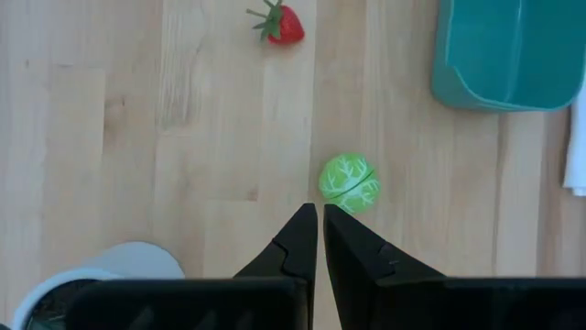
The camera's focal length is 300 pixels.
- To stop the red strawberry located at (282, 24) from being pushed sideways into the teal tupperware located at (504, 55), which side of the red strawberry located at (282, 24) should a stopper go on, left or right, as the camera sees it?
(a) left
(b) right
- (b) right
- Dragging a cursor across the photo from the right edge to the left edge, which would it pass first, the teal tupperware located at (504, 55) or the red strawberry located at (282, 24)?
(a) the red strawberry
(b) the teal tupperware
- (b) the teal tupperware
